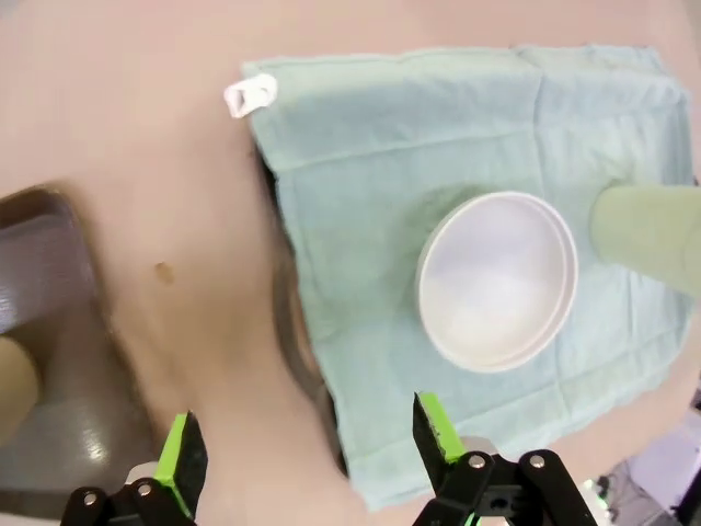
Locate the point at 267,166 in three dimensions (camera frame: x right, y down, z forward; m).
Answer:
(-0.043, -0.062, 0.225)

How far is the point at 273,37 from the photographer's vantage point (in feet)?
0.74

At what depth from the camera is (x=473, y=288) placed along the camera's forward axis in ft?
0.85

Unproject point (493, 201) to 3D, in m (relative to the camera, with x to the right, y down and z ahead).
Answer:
(0.094, -0.044, 0.231)

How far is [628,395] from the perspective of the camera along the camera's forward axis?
346mm

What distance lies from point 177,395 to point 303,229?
6.28 inches

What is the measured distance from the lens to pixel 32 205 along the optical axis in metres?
0.21

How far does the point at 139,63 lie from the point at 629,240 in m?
0.36

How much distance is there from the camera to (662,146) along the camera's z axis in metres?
0.28

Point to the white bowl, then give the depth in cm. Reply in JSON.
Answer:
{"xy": [500, 281], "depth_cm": 25.7}

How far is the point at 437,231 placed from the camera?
22.4 cm

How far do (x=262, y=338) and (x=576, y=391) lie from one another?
0.914 ft

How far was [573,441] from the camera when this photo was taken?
350 mm

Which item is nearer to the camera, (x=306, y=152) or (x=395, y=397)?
(x=306, y=152)

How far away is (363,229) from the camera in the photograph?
0.837 ft

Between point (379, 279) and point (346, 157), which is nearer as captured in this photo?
point (346, 157)

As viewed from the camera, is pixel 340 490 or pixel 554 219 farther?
pixel 340 490

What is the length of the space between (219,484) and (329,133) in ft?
0.96

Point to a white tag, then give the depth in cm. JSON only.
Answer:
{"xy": [242, 96], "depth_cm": 21.2}
